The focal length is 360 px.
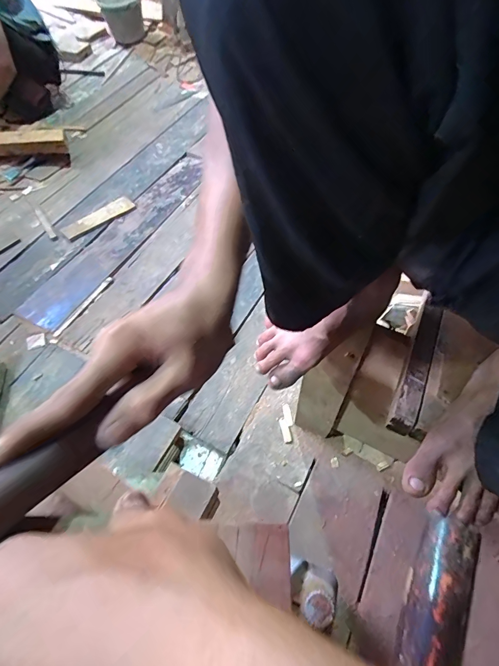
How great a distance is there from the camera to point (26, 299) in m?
1.21

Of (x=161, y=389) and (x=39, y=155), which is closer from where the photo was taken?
(x=161, y=389)

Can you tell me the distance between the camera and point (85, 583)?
0.322 ft

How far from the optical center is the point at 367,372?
652 mm

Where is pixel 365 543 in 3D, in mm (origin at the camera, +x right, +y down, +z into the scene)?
(255, 462, 800)

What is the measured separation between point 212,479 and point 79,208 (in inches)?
46.41

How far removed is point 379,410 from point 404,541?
0.33 m

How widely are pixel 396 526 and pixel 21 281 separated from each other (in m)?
1.33

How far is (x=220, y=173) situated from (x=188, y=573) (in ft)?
0.91

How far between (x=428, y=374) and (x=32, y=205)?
1585 millimetres

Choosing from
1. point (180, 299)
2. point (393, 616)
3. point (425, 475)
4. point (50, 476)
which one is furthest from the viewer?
point (393, 616)

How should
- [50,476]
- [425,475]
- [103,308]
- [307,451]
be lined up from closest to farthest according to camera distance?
1. [50,476]
2. [425,475]
3. [307,451]
4. [103,308]

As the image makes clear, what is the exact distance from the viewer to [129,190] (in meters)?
1.52

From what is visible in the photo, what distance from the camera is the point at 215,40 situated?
0.15 m

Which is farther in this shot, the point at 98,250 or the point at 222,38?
the point at 98,250

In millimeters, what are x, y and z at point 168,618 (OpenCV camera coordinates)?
(-19, 66, 84)

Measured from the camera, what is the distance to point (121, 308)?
1.17 metres

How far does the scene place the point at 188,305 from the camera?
0.815ft

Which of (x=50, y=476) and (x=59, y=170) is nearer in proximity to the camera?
(x=50, y=476)

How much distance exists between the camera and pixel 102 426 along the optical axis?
0.21 metres

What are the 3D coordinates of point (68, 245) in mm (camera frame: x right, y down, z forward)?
(-670, -321, 1347)

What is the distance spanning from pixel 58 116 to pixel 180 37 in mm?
866

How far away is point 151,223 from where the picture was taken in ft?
4.66
